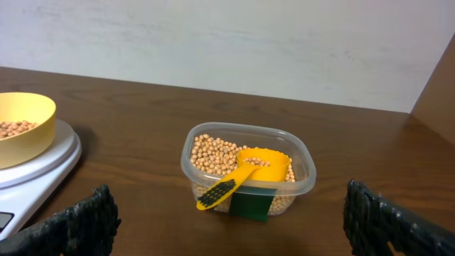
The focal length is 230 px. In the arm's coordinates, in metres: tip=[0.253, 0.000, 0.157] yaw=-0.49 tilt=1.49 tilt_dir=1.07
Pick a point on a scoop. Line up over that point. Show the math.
Scoop: pixel (271, 173)
Spot straight below the gripper: below the image
Gap right in the image ≈ 0.063 m
Gap up in the image ≈ 0.141 m
Image right, in the arm's axes = (cos(yaw), sin(yaw)) = (cos(-0.49), sin(-0.49)) = (0.882, -0.471)
Image up, in the arm's axes = (-sin(yaw), cos(yaw)) = (0.471, 0.882)
Move = gap right * image right + gap up * image up = 0.063 * (0.882, -0.471) + 0.141 * (0.471, 0.882) = (0.122, 0.095) m
New position = tip + move = (0.253, 0.000) + (0.122, 0.095) = (0.375, 0.095) m
Length of the move = sqrt(0.122^2 + 0.095^2) = 0.155 m
Already lined up (within 0.02 m)? 0.155 >= 0.02, so no
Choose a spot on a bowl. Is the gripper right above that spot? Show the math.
Bowl: pixel (24, 106)
Spot straight below the gripper: below the image
Gap right in the image ≈ -0.267 m
Gap up in the image ≈ 0.217 m
Image right, in the arm's axes = (cos(yaw), sin(yaw)) = (cos(-0.49), sin(-0.49)) = (0.882, -0.471)
Image up, in the arm's axes = (-sin(yaw), cos(yaw)) = (0.471, 0.882)
Move = gap right * image right + gap up * image up = -0.267 * (0.882, -0.471) + 0.217 * (0.471, 0.882) = (-0.133, 0.317) m
New position = tip + move = (0.253, 0.000) + (-0.133, 0.317) = (0.120, 0.317) m
Length of the move = sqrt((-0.133)^2 + 0.317^2) = 0.344 m
Lined up (within 0.02 m)? 0.344 >= 0.02, so no
